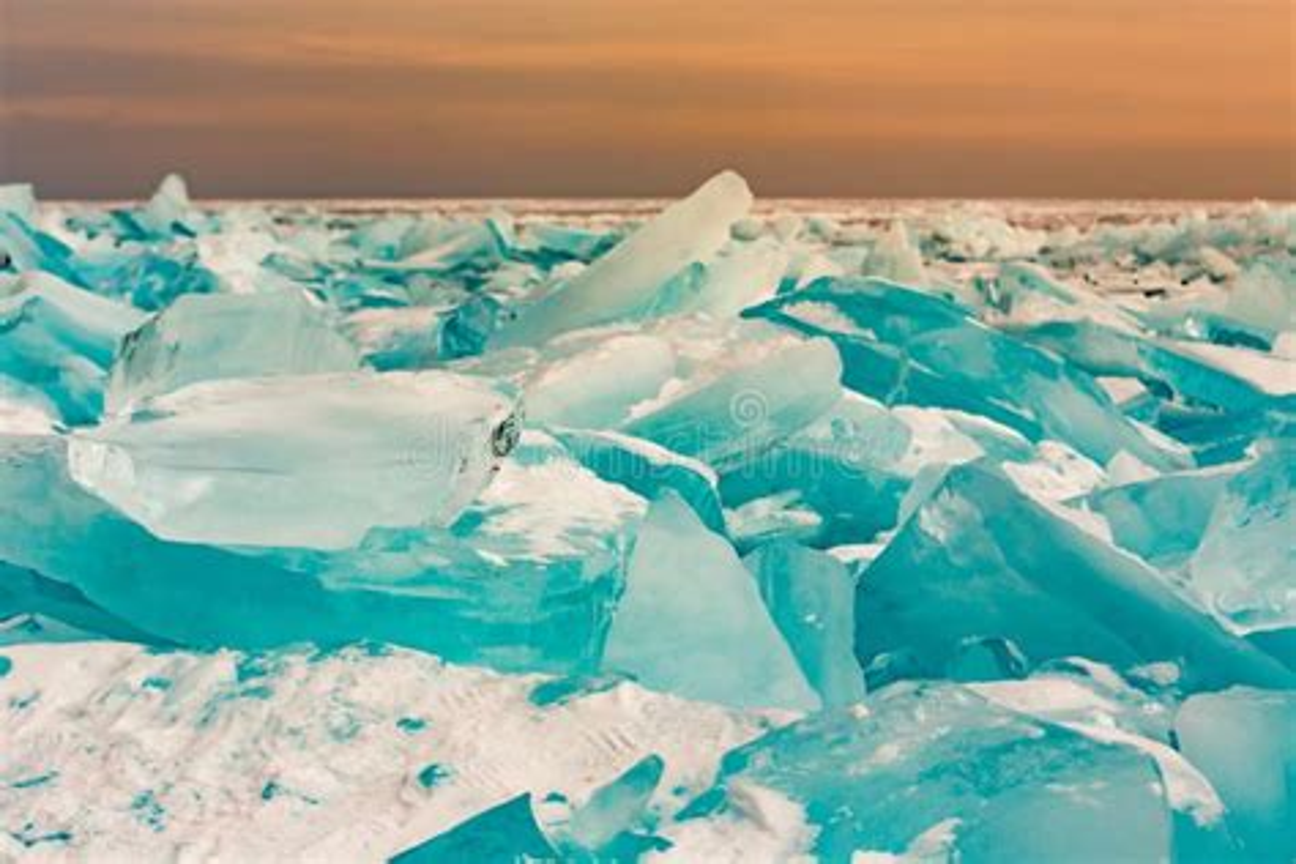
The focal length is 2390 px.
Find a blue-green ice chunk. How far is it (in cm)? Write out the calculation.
Position in the image: (293, 455)
Edges: (75, 477), (512, 438)
Apparent size = sqrt((512 - 75)^2 + (477 - 438)^2) = 439 px
Real size: about 85.0 cm
Distance from the camera = focal length * real size / apparent size = 2390 * 85.0 / 439 = 462.8 cm
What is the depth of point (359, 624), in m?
4.499
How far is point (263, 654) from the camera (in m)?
4.389
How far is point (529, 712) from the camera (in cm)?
419.7
